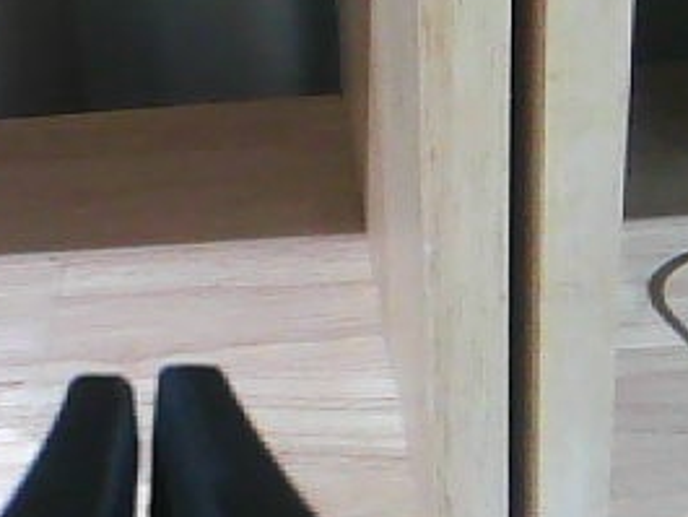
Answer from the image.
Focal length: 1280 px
Operator: Can you tell me which is farther away, the surface at column 331, row 492 or the surface at column 608, row 3?
A) the surface at column 331, row 492
B) the surface at column 608, row 3
Robot: A)
Operator: Estimate the real-world distance between the surface at column 102, row 320 and the surface at column 562, row 281.
A) 0.36 m
B) 0.20 m
Robot: B)
Operator: Determine the distance from the surface at column 608, row 3 to the surface at column 297, row 266.
A) 0.11 m
B) 0.22 m
C) 0.90 m
D) 0.45 m
Robot: B)
Operator: Distance to the surface at column 297, row 266 exceeds distance to the surface at column 562, row 281 by how much?
A) 0.08 m
B) 0.17 m
Robot: B)
